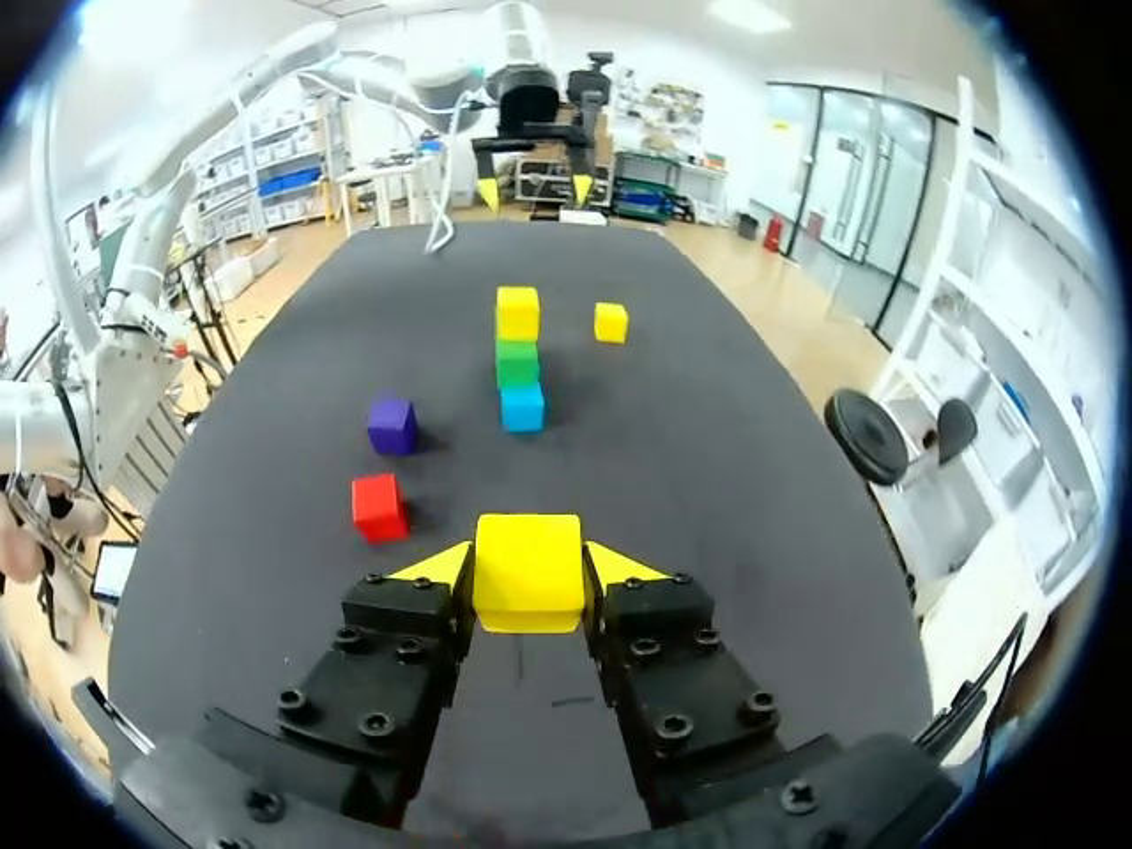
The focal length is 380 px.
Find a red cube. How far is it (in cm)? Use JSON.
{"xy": [379, 506], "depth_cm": 20.5}
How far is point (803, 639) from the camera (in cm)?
17.1
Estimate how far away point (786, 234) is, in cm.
350.8
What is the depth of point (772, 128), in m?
3.018
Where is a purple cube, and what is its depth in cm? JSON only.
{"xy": [393, 425], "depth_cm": 25.3}
